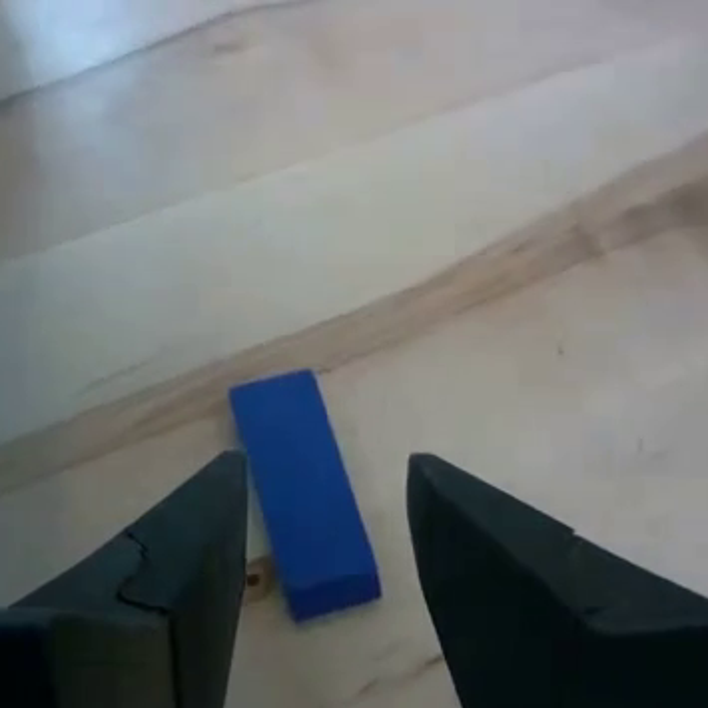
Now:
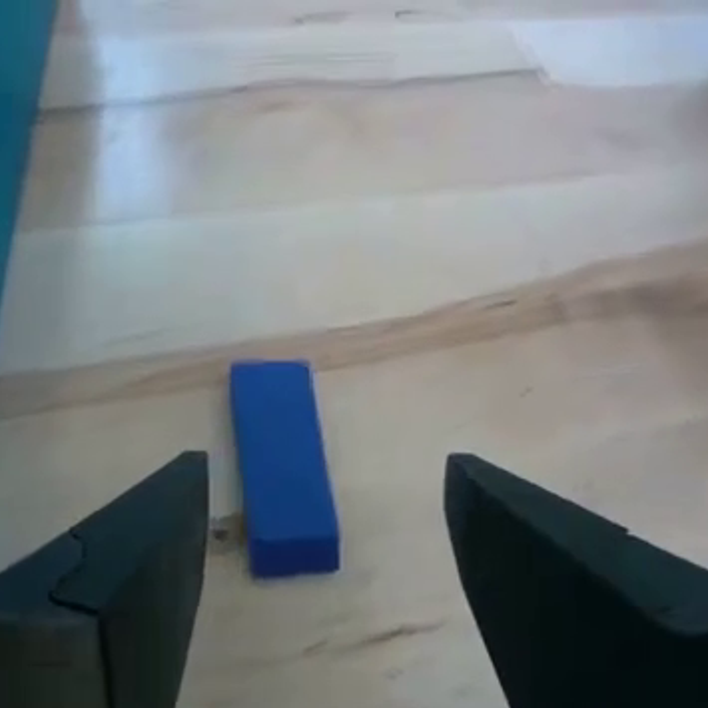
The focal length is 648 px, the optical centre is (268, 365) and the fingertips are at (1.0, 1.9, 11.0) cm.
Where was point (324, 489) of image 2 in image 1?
[352, 515]
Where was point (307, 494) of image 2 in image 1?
[333, 524]
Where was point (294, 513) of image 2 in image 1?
[323, 550]
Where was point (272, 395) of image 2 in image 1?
[278, 414]
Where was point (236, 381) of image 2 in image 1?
[237, 406]
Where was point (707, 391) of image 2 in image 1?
out of view
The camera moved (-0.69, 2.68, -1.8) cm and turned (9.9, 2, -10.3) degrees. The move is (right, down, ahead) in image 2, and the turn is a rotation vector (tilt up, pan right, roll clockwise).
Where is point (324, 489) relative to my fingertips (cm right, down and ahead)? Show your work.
Match in image 1: (352, 515)
Lens distortion: small
With the camera's turn undone = (352, 515) rotated by (-9.9, -2, 10.3) degrees = (293, 649)
Disparity in y = 649 - 489 = 160 px
Pixels from centre = 649 - 365 = 284 px
Depth = (focal length × move down - pixels from centre × move ahead) / disparity = (648 × 2.68 - 284 × (-1.8)) / 160 = (1736.64 - (-511.2)) / 160 = 2247.84 / 160 = 14.0 cm
Right of the camera = (x - centre x) × depth / focal length = (324 - 268) × 14.0 / 648 = 1.2 cm
Down from the camera = (y - centre y) × depth / focal length = (489 - 365) × 14.0 / 648 = 2.7 cm
From the fingertips = (right, down, depth) - fingertips = (1.2, 2.7, 14.0) - (1.0, 1.9, 11.0) = (0.2, 0.8, 3.0) cm
Would closing now pinch that exact spot? no
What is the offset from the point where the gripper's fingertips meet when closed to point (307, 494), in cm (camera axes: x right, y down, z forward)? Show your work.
Match in image 1: (333, 524)
Lens distortion: small
With the camera's turn undone = (333, 524) rotated by (-9.9, -2, 10.3) degrees = (272, 656)
Disparity in y = 656 - 494 = 162 px
Pixels from centre = 656 - 365 = 291 px
Depth = (focal length × move down - pixels from centre × move ahead) / disparity = (648 × 2.68 - 291 × (-1.8)) / 162 = (1736.64 - (-523.8)) / 162 = 2260.44 / 162 = 14.0 cm
Right of the camera = (x - centre x) × depth / focal length = (307 - 268) × 14.0 / 648 = 0.8 cm
Down from the camera = (y - centre y) × depth / focal length = (494 - 365) × 14.0 / 648 = 2.8 cm
From the fingertips = (right, down, depth) - fingertips = (0.8, 2.8, 14.0) - (1.0, 1.9, 11.0) = (-0.2, 0.9, 3.0) cm
Would closing now pinch that exact spot? no
